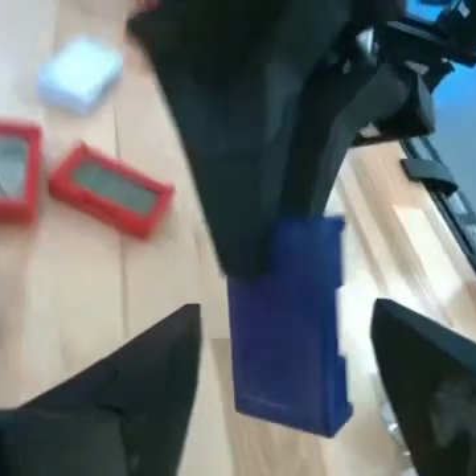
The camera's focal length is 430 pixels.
1. Which direction, right or left, gets the blue block seen at (x=290, y=368) over to the white block seen at (x=78, y=74)?
left
2. For reaching the white block seen at (x=78, y=74), does the blue block seen at (x=290, y=368) go up or down in the picture?
up
3. The blue block seen at (x=290, y=368) doesn't move, so does the white block seen at (x=78, y=74) have to travel farther from the camera or closer to the camera to get to it?
closer
